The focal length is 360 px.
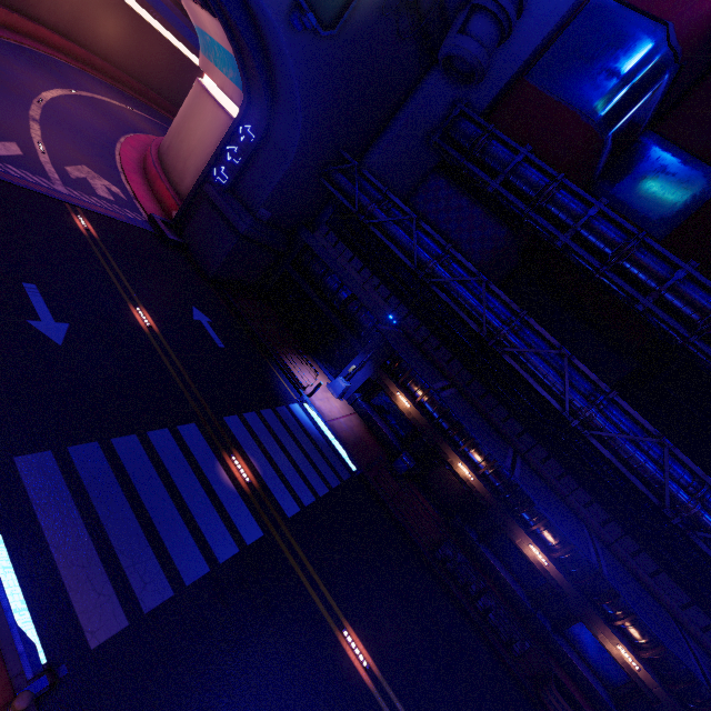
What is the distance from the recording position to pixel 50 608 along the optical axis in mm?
6840

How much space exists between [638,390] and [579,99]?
2377cm

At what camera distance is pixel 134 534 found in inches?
345

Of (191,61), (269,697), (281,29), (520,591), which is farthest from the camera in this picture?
(191,61)

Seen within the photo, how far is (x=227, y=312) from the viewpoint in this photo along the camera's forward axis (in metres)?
20.3

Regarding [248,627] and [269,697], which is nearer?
[269,697]

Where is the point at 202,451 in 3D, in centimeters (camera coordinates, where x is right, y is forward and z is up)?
(-517, 1202, -325)

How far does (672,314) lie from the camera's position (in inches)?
727

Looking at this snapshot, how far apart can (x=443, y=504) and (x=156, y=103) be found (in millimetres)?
61513

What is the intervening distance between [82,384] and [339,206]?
17.4m

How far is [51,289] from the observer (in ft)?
41.5

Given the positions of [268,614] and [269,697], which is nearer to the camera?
[269,697]

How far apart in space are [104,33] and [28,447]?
52.2 m

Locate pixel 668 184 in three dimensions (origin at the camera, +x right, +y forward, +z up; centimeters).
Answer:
(2202, 2503, 1201)

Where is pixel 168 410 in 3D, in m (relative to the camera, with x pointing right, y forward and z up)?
(-6.47, 12.29, -1.90)

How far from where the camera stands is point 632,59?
19641mm

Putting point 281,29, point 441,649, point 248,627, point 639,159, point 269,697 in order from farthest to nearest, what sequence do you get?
1. point 639,159
2. point 281,29
3. point 441,649
4. point 248,627
5. point 269,697

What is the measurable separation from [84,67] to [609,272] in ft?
175

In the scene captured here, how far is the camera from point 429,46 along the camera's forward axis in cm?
1930

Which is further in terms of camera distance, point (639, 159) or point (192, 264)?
point (639, 159)

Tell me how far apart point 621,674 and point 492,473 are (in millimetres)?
10429

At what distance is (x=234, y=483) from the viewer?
12.0m

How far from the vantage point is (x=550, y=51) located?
2138cm
